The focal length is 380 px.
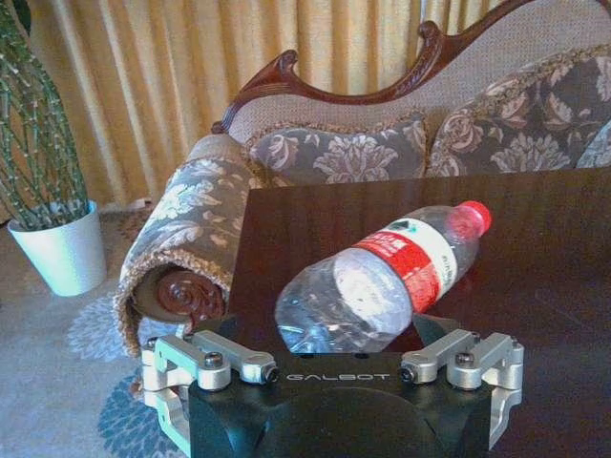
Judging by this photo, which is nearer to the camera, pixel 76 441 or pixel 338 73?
pixel 76 441

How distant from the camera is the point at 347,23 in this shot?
190.9 cm

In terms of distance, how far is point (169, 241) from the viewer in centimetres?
79.3

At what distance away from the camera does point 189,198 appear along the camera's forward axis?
98.5 centimetres

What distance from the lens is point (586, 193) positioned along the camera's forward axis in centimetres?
44.3

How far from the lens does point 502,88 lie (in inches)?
54.27

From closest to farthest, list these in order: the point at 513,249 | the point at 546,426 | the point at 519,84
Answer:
the point at 546,426, the point at 513,249, the point at 519,84

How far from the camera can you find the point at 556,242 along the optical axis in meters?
0.360

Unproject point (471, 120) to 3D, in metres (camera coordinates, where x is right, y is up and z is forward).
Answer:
(0.603, 0.417, 1.376)

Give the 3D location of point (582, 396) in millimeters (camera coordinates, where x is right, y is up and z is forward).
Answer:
(167, -99, 227)

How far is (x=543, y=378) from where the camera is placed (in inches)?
9.35

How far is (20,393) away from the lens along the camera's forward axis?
1.216 m

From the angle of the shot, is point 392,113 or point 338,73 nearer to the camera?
point 392,113

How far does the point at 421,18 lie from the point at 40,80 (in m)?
1.725

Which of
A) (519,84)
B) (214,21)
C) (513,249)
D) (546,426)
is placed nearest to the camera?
(546,426)

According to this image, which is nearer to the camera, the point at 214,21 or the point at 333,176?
the point at 333,176

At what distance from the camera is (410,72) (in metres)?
1.553

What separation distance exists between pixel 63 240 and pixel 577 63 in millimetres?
2048

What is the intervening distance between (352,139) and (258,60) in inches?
34.44

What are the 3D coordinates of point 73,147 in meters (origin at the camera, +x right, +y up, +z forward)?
(-0.963, 0.356, 1.532)

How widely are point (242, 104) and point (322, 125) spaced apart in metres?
0.365

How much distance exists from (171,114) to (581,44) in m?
1.918

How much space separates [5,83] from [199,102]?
3.027 ft
